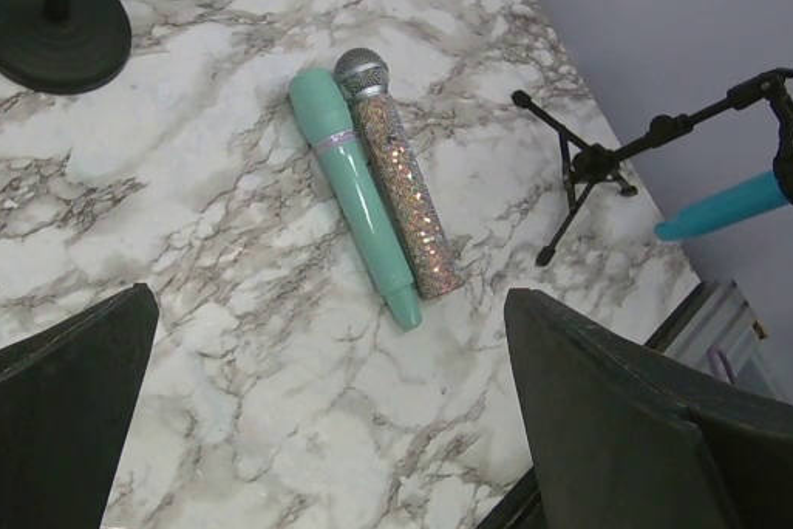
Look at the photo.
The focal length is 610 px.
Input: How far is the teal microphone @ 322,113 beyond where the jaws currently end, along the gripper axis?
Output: Approximately 12.5 inches
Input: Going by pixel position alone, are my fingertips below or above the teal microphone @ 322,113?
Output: Below
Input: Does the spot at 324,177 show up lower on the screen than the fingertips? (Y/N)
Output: N
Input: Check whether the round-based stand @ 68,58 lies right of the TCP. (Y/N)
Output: N
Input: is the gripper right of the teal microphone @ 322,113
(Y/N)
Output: Y
